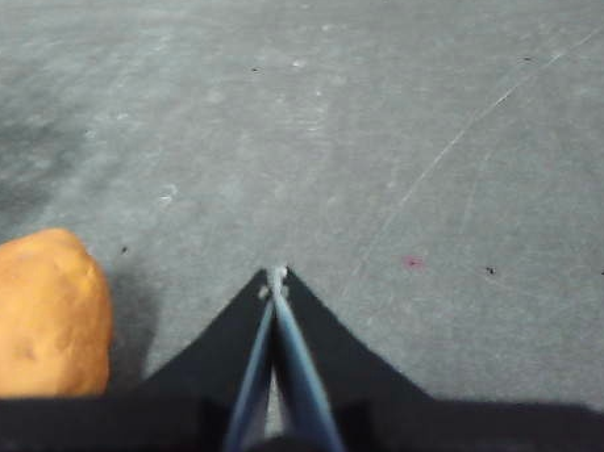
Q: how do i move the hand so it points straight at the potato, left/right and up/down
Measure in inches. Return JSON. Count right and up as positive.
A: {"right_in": -3.6, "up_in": -2.4}
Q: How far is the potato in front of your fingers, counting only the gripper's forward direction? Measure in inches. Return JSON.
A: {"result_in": 3.0}
